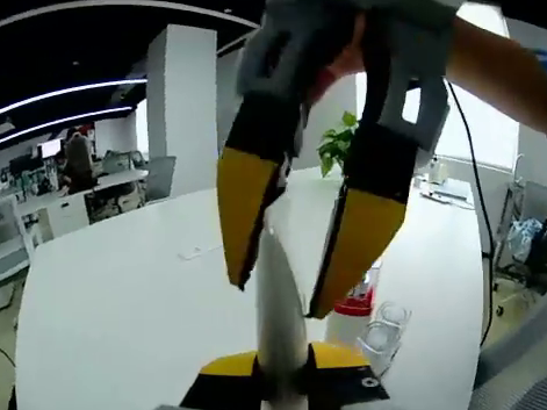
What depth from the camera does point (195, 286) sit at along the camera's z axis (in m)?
0.422

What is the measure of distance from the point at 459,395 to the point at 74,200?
8.227ft

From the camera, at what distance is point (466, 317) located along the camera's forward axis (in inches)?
10.87

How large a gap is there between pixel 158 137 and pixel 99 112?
3.221 meters

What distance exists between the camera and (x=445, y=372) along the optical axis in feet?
0.637

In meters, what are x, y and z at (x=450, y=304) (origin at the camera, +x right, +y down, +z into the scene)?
(0.304, 0.162, 0.315)

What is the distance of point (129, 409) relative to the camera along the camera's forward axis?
0.168 meters

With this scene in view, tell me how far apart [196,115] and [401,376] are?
125.01 inches

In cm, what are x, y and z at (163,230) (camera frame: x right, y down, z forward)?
(-34.2, 7.2, 70.5)

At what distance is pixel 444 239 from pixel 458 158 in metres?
1.989

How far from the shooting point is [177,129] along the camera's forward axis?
8.852ft

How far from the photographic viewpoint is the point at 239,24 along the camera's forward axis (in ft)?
9.961

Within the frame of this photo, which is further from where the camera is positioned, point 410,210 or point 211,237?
point 410,210

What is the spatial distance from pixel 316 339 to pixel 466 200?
3.791 feet

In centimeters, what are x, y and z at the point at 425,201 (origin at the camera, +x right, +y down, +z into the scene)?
(66.3, -3.2, 93.0)

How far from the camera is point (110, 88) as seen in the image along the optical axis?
3.978 metres

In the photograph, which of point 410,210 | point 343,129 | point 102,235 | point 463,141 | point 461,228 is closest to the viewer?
point 461,228

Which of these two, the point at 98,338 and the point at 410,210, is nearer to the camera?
the point at 98,338

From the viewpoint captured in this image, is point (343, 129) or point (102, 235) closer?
point (102, 235)

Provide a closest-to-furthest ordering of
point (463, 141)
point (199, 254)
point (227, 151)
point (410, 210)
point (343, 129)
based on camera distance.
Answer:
point (227, 151), point (199, 254), point (410, 210), point (343, 129), point (463, 141)

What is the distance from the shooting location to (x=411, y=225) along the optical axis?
66.6cm

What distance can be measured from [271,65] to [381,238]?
0.237 feet

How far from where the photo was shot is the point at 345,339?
177 mm
